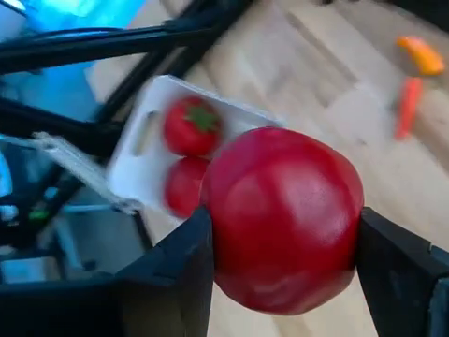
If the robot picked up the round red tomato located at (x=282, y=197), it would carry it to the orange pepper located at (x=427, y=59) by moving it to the right in the frame.
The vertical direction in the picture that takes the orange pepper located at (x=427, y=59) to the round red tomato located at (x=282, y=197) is down.
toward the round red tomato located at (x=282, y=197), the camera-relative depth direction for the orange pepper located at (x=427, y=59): closer
